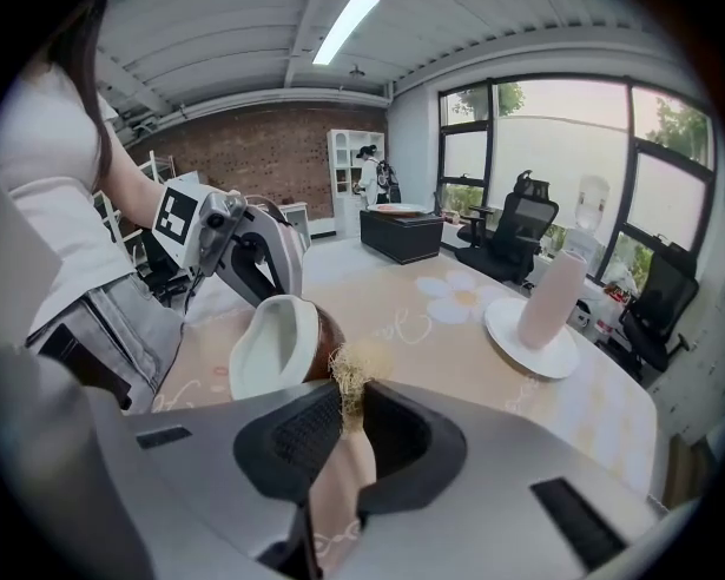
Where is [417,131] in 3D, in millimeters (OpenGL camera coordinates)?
(901, 2528, -2239)

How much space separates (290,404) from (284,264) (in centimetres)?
13.1

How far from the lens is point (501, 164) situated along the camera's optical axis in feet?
5.46

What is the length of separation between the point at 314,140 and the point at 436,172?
6.891ft

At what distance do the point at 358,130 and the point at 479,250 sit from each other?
117.00 inches

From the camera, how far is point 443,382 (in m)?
0.16

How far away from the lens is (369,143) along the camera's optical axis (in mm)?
2615

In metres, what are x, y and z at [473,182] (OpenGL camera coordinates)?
(1.614, 1.564, -2.134)

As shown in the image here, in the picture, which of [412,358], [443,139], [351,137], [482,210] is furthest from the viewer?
[351,137]

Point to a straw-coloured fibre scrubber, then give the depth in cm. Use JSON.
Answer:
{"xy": [351, 368], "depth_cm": 10.0}

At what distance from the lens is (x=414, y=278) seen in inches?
13.53

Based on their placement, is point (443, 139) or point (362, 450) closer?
point (362, 450)

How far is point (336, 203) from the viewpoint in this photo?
2967 mm

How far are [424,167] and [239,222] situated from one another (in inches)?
124.80

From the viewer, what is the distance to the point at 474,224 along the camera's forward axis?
1.40 meters

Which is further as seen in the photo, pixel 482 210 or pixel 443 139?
pixel 443 139

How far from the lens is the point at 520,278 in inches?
42.94

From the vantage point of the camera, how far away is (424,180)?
2.56m
